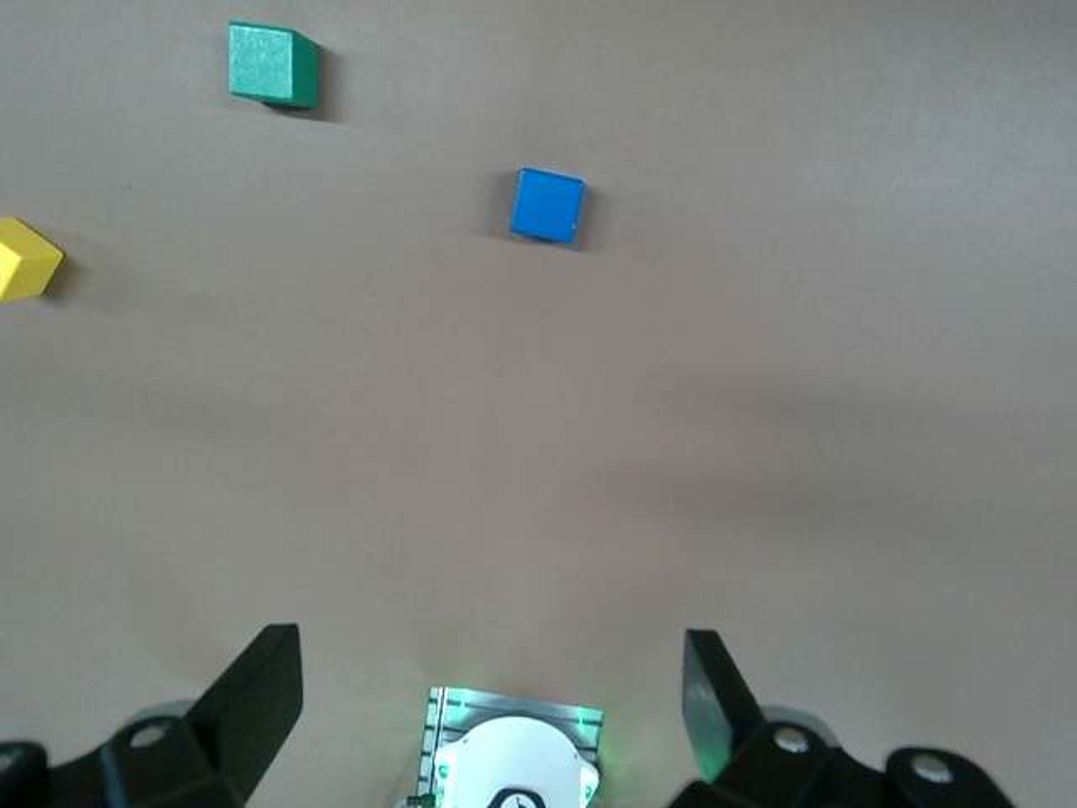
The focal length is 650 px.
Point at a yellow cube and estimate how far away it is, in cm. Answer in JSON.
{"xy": [26, 256], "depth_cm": 53.5}
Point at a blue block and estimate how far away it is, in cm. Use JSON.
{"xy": [551, 206], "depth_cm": 50.8}
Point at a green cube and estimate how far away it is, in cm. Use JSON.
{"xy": [273, 64], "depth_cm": 47.7}
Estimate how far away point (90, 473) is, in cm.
64.1
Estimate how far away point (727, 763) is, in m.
0.104
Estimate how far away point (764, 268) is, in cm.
56.7
